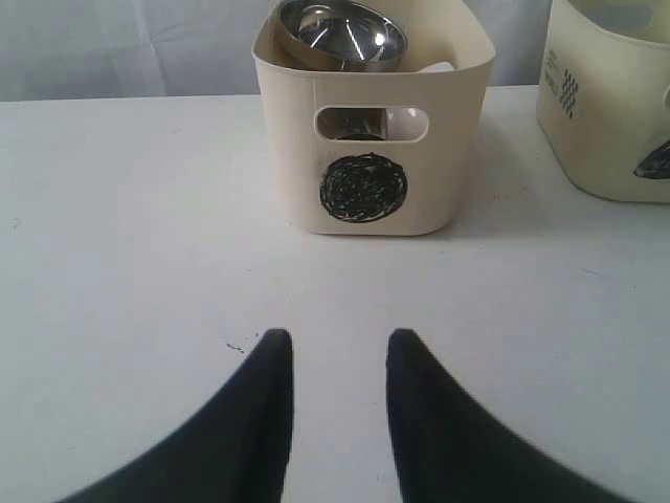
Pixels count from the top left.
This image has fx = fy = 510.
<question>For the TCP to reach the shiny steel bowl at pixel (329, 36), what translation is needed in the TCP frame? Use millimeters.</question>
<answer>5 left, then 70 up, then 410 forward</answer>
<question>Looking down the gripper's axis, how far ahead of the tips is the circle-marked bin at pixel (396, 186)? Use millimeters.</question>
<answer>263</answer>
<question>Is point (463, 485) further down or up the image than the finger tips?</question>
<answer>down</answer>
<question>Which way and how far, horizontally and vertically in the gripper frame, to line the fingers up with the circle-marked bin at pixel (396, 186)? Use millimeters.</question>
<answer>45 right, then 31 down</answer>
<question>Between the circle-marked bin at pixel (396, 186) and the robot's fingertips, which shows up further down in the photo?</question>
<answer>the robot's fingertips</answer>
